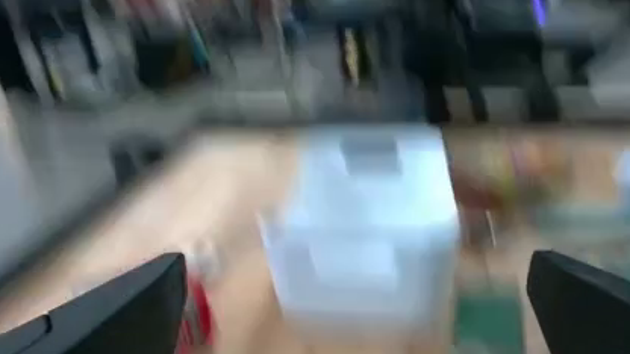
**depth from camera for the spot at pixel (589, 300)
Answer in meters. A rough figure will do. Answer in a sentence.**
Looking through the camera, the spot at pixel (589, 300) is about 0.09 meters away.

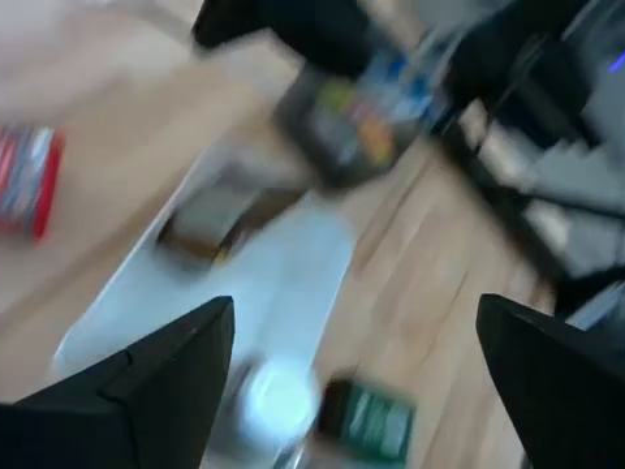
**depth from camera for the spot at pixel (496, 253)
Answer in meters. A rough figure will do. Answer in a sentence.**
Looking through the camera, the spot at pixel (496, 253) is about 0.62 meters away.

